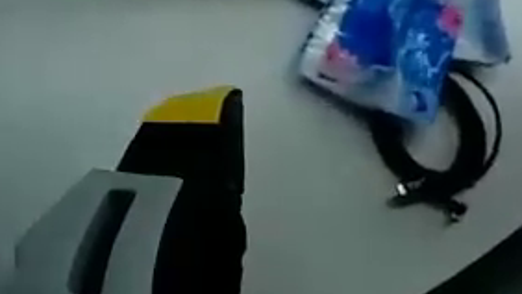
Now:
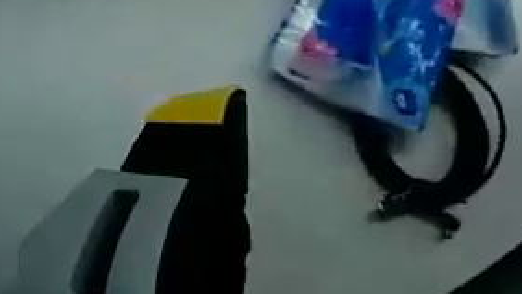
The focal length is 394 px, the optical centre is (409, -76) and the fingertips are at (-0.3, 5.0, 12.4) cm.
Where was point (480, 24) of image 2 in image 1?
[476, 37]
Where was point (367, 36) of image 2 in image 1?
[387, 43]
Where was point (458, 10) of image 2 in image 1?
[457, 24]
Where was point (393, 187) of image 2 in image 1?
[407, 176]
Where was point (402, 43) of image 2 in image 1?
[412, 52]
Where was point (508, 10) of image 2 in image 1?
[499, 25]
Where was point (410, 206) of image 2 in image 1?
[423, 193]
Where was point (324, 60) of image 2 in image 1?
[348, 65]
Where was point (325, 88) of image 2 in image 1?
[348, 90]
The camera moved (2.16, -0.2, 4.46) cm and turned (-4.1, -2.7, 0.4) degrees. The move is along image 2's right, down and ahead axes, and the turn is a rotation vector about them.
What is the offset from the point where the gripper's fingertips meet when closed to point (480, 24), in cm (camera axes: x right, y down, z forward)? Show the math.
Same point in image 1: (476, 37)
Lens distortion: too large to triangulate
Estimated depth ≈ 32.5 cm
Right of the camera ≈ 6.0 cm
Down from the camera ≈ 8.6 cm
From the fingertips = (right, down, depth) - fingertips = (6.0, 8.6, 32.5) - (-0.3, 5.0, 12.4) = (6.3, 3.6, 20.1) cm
Between the fingers? no
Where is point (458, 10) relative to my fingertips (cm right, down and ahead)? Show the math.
Same point in image 1: (457, 24)
Lens distortion: small
Corrected for the turn = (457, 24) rotated by (4.1, 2.7, -0.4) degrees = (476, -5)
Parallax in x = 476 - 458 = 18 px
Pixels from centre = 476 - 409 = 67 px
Depth = (focal length * move right - pixels from centre * move ahead) / parallax = (394 * 2.16 - 67 * 4.46) / 18 = (851.04 - 298.82) / 18 = 552.22 / 18 = 30.7 cm
Right of the camera = (x - centre x) * depth / focal length = (458 - 409) * 30.7 / 394 = 3.8 cm
Down from the camera = (y - centre y) * depth / focal length = (10 - (-76)) * 30.7 / 394 = 6.7 cm
From the fingertips = (right, down, depth) - fingertips = (3.8, 6.7, 30.7) - (-0.3, 5.0, 12.4) = (4.1, 1.7, 18.3) cm
Between the fingers? no
